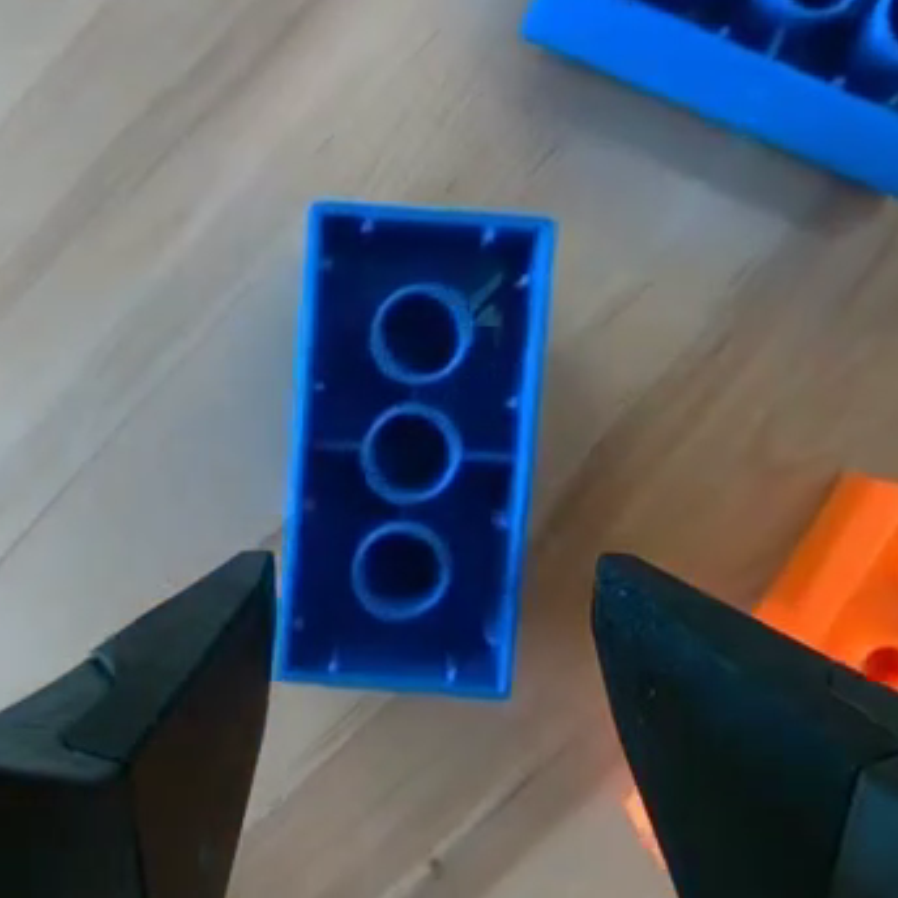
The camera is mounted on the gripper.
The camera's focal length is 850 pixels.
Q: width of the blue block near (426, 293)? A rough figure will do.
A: 3 cm
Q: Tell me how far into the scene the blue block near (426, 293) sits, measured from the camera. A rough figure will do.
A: That's 11 cm.
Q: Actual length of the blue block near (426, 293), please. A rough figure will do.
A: I'd say 6 cm.
